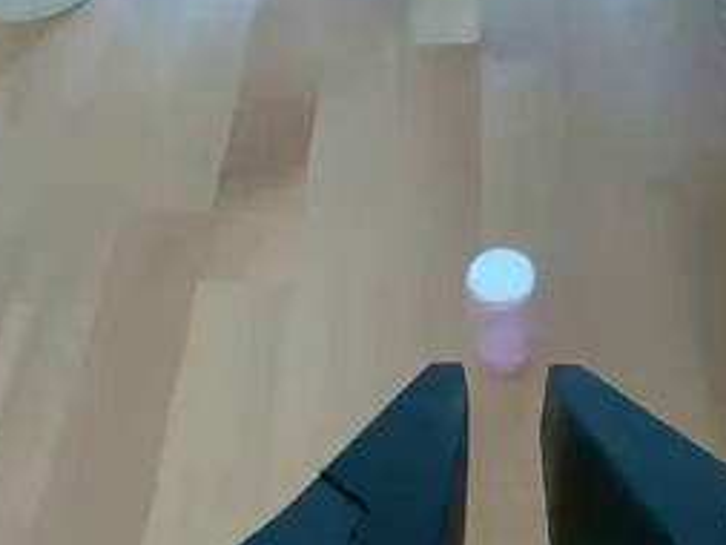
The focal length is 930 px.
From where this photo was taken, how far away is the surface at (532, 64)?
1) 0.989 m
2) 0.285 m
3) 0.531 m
3) 0.531 m
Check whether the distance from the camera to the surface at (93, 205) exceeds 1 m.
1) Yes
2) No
2) No
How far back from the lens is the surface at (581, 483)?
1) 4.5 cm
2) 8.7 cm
2) 8.7 cm
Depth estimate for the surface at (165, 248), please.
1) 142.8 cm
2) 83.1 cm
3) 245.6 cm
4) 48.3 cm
4) 48.3 cm
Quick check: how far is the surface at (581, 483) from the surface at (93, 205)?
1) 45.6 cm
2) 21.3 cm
1) 45.6 cm
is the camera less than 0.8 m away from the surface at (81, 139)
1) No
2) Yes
2) Yes
